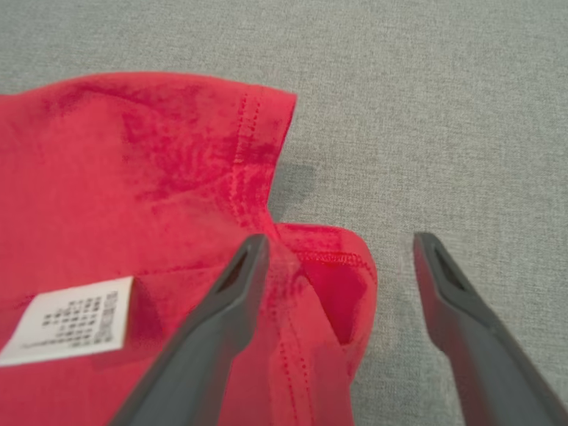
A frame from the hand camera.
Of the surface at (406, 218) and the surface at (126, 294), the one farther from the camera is the surface at (406, 218).
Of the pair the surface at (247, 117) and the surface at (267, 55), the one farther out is the surface at (267, 55).
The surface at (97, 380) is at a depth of 113 mm.
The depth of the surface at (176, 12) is 250 mm.
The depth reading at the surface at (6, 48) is 250 mm.
